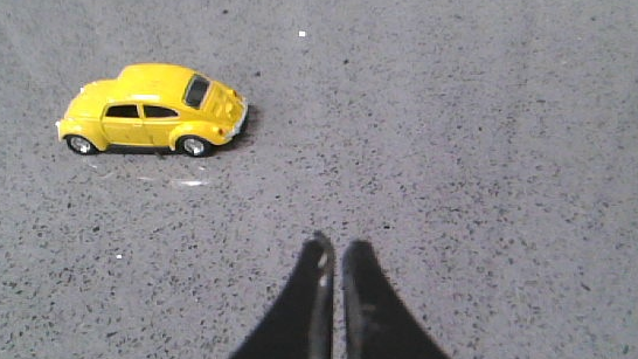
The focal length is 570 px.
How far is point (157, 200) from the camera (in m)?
0.308
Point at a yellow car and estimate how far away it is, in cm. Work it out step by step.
Position in the image: (158, 106)
Edge pixels: (68, 107), (247, 111)
Size in the image = sqrt((247 - 68)**2 + (111 - 107)**2) = 179 px
Real size ~ 10.4 cm
Distance from the camera = focal length * real size / size in the image = 570 * 10.4 / 179 = 33.1 cm
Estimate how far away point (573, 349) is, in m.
0.225
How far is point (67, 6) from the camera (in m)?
0.481
